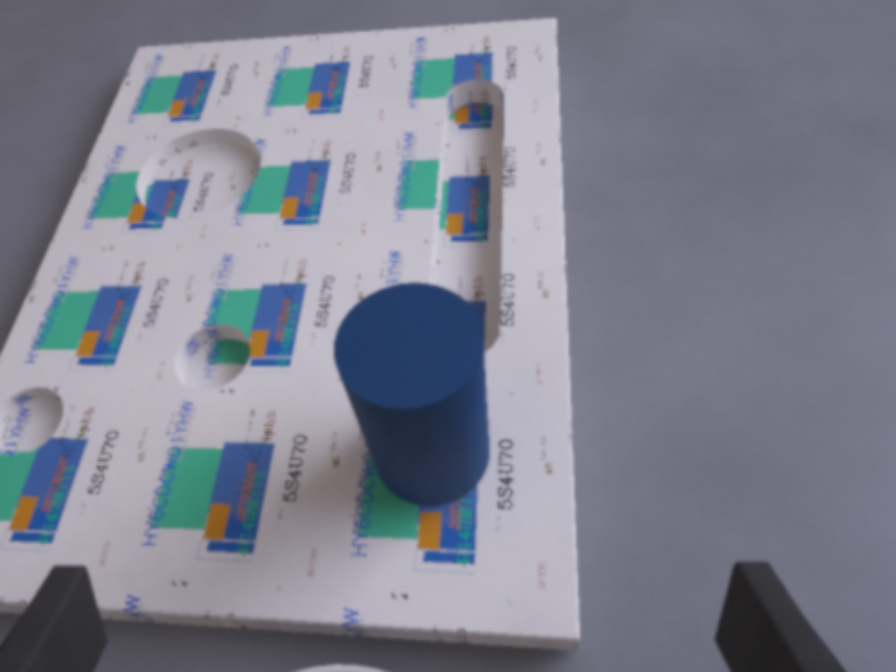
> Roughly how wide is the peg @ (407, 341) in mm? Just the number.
29
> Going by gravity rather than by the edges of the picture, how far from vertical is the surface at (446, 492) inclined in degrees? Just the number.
0
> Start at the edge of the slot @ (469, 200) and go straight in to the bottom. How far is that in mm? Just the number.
9
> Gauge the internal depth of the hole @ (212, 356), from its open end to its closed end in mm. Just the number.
7
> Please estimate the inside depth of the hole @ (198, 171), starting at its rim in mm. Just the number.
6
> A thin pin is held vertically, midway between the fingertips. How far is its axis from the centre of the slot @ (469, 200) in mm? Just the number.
130
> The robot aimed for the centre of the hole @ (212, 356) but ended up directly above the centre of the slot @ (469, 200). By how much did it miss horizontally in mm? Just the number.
90
